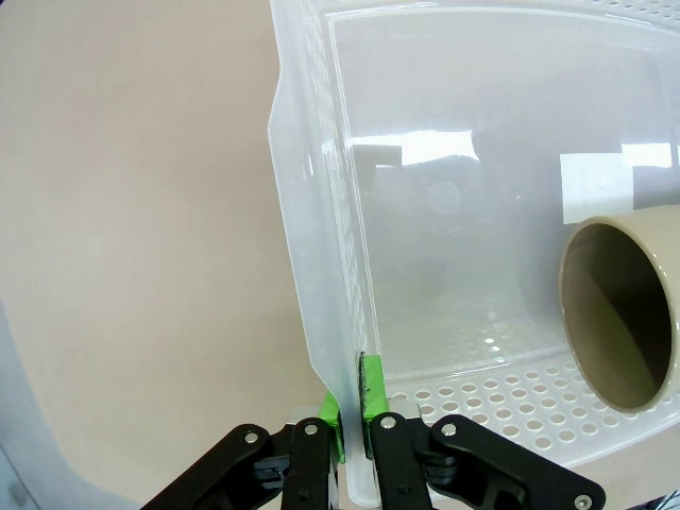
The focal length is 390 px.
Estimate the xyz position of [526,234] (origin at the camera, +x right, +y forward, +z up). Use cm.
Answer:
(9.9, 18.7, 1.4)

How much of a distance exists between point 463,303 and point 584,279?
67 mm

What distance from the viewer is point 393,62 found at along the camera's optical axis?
0.17 metres

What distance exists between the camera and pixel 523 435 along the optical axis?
0.507 ft

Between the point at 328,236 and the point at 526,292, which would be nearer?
the point at 328,236

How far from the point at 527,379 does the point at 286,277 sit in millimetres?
150

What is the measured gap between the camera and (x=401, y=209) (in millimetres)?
192

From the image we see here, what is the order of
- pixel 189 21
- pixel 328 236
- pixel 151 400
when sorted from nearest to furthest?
pixel 328 236, pixel 189 21, pixel 151 400

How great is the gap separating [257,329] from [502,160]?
0.578 feet

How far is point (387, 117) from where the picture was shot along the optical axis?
182 millimetres

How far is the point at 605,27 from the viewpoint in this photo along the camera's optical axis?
153mm

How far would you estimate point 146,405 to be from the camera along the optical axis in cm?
27.9

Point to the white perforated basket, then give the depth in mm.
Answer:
(292, 213), 108 mm

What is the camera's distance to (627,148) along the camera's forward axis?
16.7 cm

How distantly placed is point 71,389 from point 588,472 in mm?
463

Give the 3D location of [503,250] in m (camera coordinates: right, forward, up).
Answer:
(0.086, 0.189, 0.005)

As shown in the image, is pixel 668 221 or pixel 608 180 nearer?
pixel 668 221

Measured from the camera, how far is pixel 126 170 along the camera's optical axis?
0.24 metres
